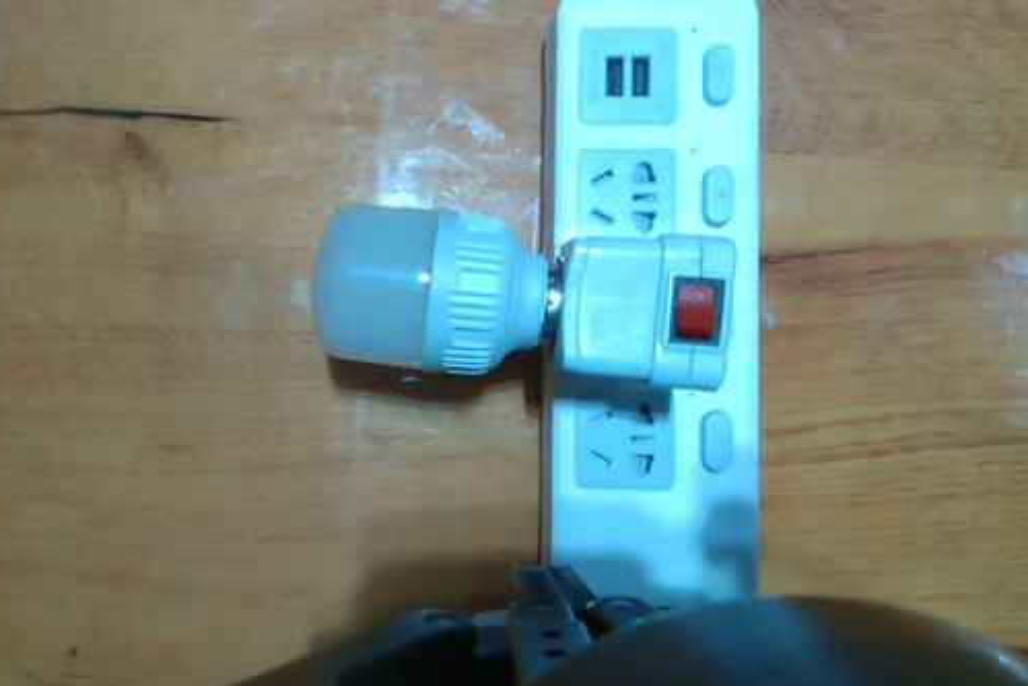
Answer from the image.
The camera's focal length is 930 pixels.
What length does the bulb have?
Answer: 6.9 cm
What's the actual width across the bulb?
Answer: 4.6 cm
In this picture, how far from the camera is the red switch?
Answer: 25.5 cm
